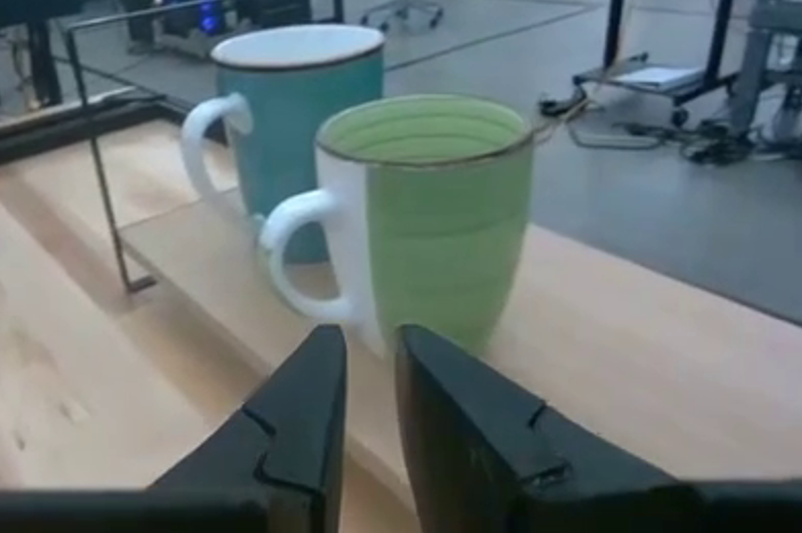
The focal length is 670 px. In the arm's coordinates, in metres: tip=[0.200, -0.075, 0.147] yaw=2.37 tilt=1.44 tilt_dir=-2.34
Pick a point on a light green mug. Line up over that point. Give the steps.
Light green mug: pixel (417, 206)
Where the gripper would land: below the image
Offset right in the image ≈ 0.028 m
Offset up in the image ≈ 0.128 m
Image right, in the arm's axes = (cos(yaw), sin(yaw)) = (cos(2.37), sin(2.37)) = (-0.717, 0.697)
Image up, in the arm's axes = (-sin(yaw), cos(yaw)) = (-0.697, -0.717)
Move = offset right * image right + offset up * image up = 0.028 * (-0.717, 0.697) + 0.128 * (-0.697, -0.717) = (-0.109, -0.072) m
Target = tip + move = (0.200, -0.075) + (-0.109, -0.072) = (0.091, -0.147) m
Length of the move = sqrt((-0.109)^2 + (-0.072)^2) = 0.131 m
Lined up to begin with (within 0.02 m)? 0.131 >= 0.02, so no
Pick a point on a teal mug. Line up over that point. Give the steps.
Teal mug: pixel (298, 72)
Where the gripper would land: below the image
Offset right in the image ≈ -0.015 m
Offset up in the image ≈ 0.236 m
Image right, in the arm's axes = (cos(yaw), sin(yaw)) = (cos(2.37), sin(2.37)) = (-0.717, 0.697)
Image up, in the arm's axes = (-sin(yaw), cos(yaw)) = (-0.697, -0.717)
Move = offset right * image right + offset up * image up = -0.015 * (-0.717, 0.697) + 0.236 * (-0.697, -0.717) = (-0.154, -0.180) m
Target = tip + move = (0.200, -0.075) + (-0.154, -0.180) = (0.046, -0.255) m
Length of the move = sqrt((-0.154)^2 + (-0.180)^2) = 0.237 m
Lined up to begin with (within 0.02 m)? 0.237 >= 0.02, so no
